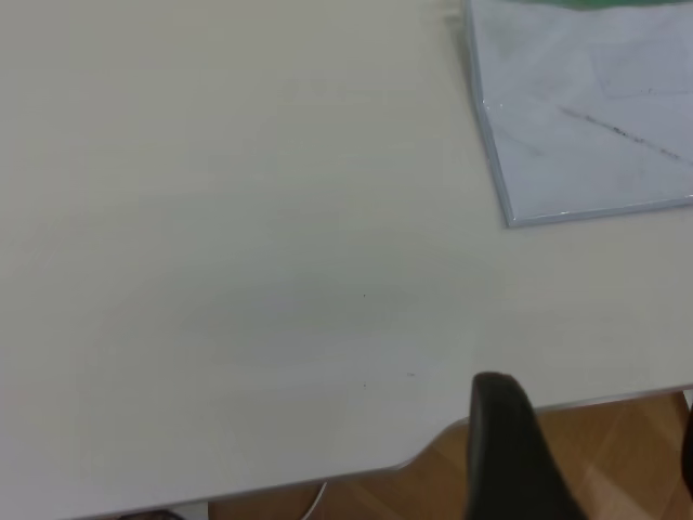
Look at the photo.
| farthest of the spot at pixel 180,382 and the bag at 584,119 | bag at 584,119 |
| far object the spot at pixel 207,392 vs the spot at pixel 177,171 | spot at pixel 177,171 |
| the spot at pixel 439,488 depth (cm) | 126.7 |
